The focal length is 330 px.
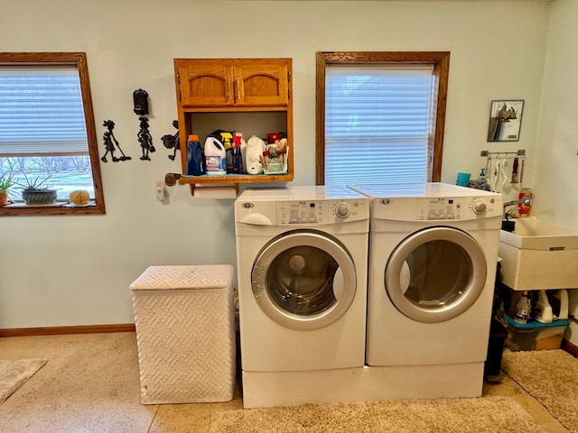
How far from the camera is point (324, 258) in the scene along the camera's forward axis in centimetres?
171

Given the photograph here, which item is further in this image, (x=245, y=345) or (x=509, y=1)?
(x=509, y=1)

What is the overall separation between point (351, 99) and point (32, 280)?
2685 millimetres

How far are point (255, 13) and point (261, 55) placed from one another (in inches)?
10.1

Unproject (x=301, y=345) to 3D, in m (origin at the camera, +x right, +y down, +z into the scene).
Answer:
(0.06, 0.67, 1.71)

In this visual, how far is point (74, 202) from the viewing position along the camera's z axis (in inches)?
91.8

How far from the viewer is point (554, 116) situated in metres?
2.26

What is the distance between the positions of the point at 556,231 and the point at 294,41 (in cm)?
220

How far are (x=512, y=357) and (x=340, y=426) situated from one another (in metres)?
1.31

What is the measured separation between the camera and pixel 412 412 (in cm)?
172

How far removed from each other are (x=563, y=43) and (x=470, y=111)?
2.20 feet

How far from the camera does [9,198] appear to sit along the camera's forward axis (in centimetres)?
240

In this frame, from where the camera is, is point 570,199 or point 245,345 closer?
point 245,345

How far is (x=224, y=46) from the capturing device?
7.12 feet

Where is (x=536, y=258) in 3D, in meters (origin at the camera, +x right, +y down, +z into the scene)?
(1.53, 0.26, 2.03)

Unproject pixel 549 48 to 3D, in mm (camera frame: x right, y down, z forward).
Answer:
(1804, -1166, 2273)

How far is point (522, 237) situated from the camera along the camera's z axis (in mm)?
1998

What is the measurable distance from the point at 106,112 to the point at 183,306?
145 centimetres

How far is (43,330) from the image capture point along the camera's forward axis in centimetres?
247

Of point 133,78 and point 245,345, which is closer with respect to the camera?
point 245,345

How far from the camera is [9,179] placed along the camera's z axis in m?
2.36
